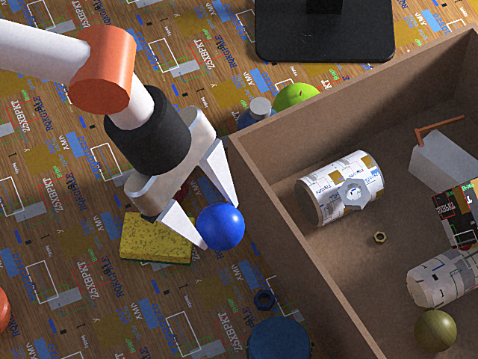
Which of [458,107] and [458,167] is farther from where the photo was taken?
[458,107]

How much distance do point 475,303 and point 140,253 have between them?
1.535ft

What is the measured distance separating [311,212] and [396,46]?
1.179 feet

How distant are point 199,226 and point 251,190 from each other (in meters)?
0.238

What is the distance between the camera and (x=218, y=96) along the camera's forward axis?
1.835m

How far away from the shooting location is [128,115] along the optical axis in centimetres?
118.3

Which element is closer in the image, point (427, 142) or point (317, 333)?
point (317, 333)

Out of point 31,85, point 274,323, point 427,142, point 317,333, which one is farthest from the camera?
point 31,85

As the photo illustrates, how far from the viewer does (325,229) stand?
1.711 meters

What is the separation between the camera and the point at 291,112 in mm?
1613

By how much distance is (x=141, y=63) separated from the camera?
1.867 m

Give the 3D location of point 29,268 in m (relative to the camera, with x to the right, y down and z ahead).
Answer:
(-0.293, 0.124, 1.677)

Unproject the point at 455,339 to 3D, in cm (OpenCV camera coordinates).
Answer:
(29.4, 21.7, 162.2)

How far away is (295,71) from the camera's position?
1862mm

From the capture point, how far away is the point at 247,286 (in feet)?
5.463

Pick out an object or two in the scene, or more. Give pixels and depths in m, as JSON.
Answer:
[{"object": "hex key", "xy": [423, 130], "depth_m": 1.719}, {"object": "can", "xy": [327, 183], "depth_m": 1.664}]

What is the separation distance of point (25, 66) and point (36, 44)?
0.92 inches

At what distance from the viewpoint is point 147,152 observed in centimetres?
121.2
